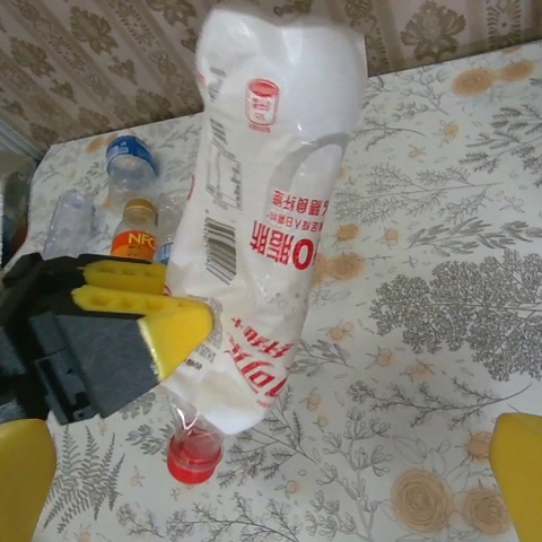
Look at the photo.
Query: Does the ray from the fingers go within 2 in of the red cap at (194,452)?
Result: no
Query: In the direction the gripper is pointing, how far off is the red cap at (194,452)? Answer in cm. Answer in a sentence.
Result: Ignoring sideways offset, the red cap at (194,452) is ahead of the fingertips along the gripper's axis by 10.4 cm.
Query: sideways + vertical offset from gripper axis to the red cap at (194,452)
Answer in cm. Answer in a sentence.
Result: Aligning the claw with the red cap at (194,452) in the gripper frame takes 4.0 cm left and 11.7 cm down.
